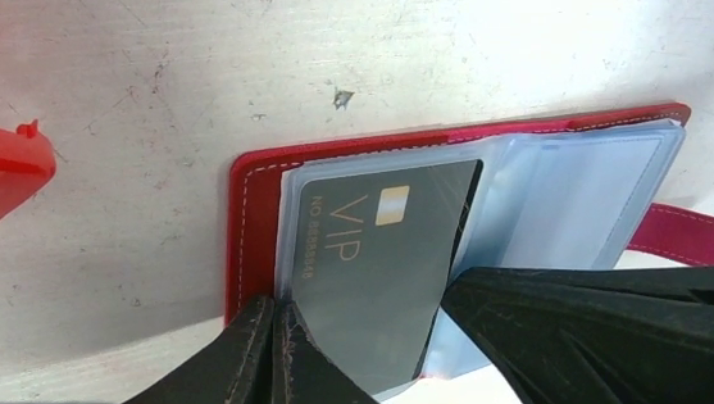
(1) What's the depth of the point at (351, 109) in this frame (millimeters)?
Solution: 132mm
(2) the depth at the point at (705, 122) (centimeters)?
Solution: 21.5cm
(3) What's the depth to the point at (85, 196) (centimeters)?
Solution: 10.9cm
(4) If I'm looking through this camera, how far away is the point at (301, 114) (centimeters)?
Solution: 12.6cm
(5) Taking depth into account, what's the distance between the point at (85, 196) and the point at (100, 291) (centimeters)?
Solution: 2.6cm
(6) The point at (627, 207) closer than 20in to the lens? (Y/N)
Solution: Y
